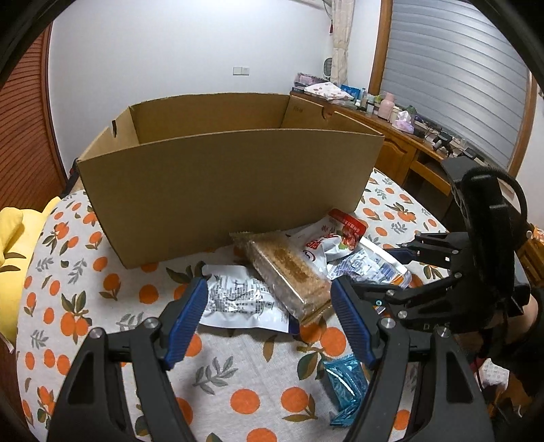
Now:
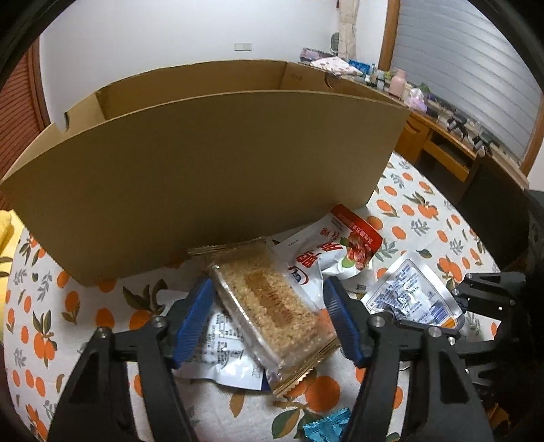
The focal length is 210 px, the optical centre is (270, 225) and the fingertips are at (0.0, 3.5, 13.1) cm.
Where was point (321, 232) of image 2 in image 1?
[322, 228]
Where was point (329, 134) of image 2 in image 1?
[327, 158]
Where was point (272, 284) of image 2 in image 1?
[291, 257]
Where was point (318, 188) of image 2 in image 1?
[319, 195]
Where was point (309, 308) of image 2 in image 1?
[318, 276]
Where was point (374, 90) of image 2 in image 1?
[363, 115]
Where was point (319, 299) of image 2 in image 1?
[325, 269]
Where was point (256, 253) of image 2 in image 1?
[278, 238]
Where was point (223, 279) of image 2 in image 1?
[259, 250]
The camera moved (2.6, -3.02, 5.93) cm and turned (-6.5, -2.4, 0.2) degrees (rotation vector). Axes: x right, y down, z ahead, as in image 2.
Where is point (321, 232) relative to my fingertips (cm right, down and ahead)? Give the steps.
In image 1: (322, 228)
Lens distortion: small
With the camera's turn undone = (322, 228) rotated by (6.5, 2.4, -0.2) degrees = (332, 204)
Parallax in y = 204 − 232 = -28 px
Pixels from centre = 204 − 225 = -21 px
Depth = (focal length × move down − pixels from centre × move ahead) ÷ parallax = (210 × (-3.02) − (-21) × 5.93) ÷ (-28) = (-634.2 − (-124.53)) ÷ (-28) = -509.67 ÷ (-28) = 18.2 cm
Right of the camera = (x − centre x) × depth ÷ focal length = (321 − 270) × 18.2 ÷ 210 = 4.4 cm
Down from the camera = (y − centre y) × depth ÷ focal length = (232 − 225) × 18.2 ÷ 210 = 0.6 cm
Offset = (right, down, depth) − fingertips = (4.4, 0.6, 18.2) − (0.0, 3.5, 13.1) = (4.4, -2.9, 5.1) cm
Would the fingertips close on that exact spot? no
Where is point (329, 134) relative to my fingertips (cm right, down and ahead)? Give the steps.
In image 1: (327, 158)
Lens distortion: too large to triangulate
Depth ≈ 12.0 cm
Right of the camera ≈ 3.7 cm
Down from the camera ≈ -5.8 cm
Offset = (right, down, depth) − fingertips = (3.7, -5.8, 12.0) − (0.0, 3.5, 13.1) = (3.7, -9.3, -1.1) cm
Would the fingertips close on that exact spot? no
